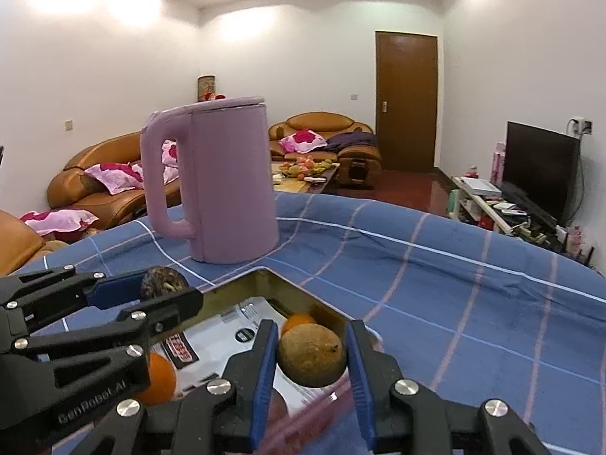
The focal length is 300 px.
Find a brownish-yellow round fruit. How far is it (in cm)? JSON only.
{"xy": [312, 355], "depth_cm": 10.2}
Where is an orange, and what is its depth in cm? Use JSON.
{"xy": [161, 389], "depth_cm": 18.6}
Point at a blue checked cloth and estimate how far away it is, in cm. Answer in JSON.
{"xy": [479, 315], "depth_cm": 27.6}
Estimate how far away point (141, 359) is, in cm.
10.2
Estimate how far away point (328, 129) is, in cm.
371.7
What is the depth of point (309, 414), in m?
0.159
